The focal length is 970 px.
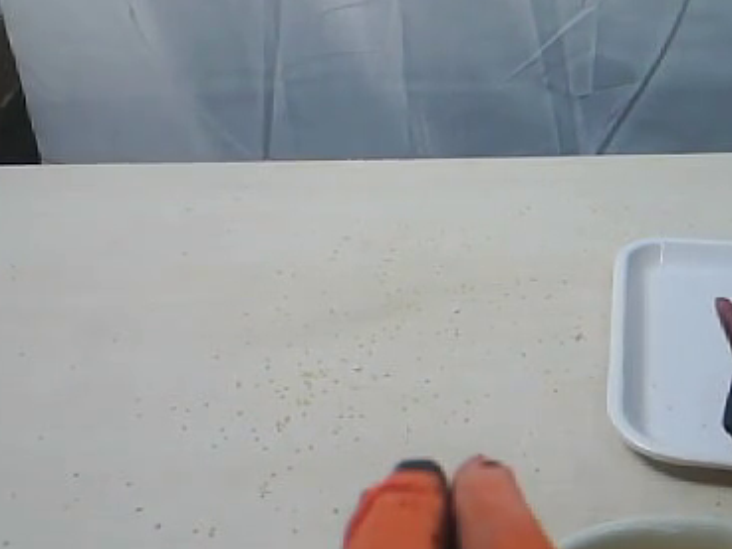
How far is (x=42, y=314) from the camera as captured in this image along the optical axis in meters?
0.56

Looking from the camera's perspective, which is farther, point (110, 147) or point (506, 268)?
point (110, 147)

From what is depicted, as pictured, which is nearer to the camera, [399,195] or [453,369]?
[453,369]

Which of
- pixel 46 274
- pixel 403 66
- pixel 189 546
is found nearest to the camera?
pixel 189 546

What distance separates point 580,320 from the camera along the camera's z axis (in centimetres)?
51.4

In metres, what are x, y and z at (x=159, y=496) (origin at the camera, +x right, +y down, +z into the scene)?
(-0.087, 0.094, 0.424)

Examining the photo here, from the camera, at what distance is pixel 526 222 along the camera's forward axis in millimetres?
614

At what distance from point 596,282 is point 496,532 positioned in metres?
0.47

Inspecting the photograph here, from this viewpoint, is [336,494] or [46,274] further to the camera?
[46,274]

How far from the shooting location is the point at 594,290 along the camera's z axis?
0.54m

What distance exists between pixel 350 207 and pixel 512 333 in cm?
18.7

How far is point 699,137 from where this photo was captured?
2.577ft

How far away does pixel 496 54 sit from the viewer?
2.532ft

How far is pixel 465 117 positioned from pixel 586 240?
0.24m

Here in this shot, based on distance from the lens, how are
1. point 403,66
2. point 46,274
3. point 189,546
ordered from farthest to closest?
point 403,66, point 46,274, point 189,546

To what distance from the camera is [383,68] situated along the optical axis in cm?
78.8

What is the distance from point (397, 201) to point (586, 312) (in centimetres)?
18.2

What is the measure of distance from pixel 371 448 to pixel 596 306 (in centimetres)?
16.3

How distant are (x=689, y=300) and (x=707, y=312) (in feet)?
0.05

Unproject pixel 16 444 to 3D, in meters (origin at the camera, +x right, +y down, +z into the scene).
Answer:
(-0.158, 0.078, 0.464)

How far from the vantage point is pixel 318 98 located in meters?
0.81

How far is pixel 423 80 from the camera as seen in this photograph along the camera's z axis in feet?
2.59

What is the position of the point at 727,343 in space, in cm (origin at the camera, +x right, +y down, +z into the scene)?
(18.1, 3.5, 47.9)
